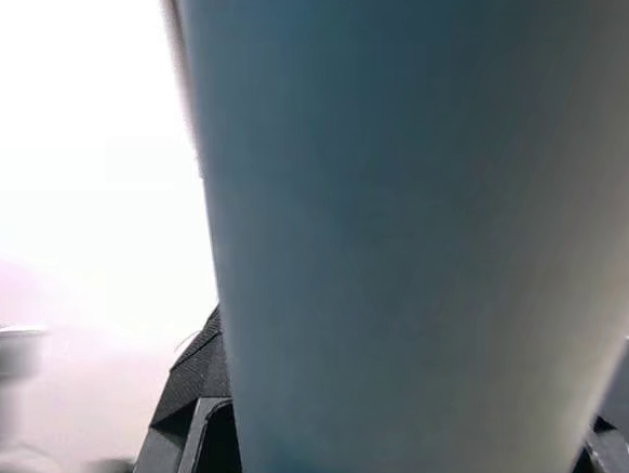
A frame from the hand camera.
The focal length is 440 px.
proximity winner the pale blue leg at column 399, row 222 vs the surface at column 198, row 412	The pale blue leg at column 399, row 222
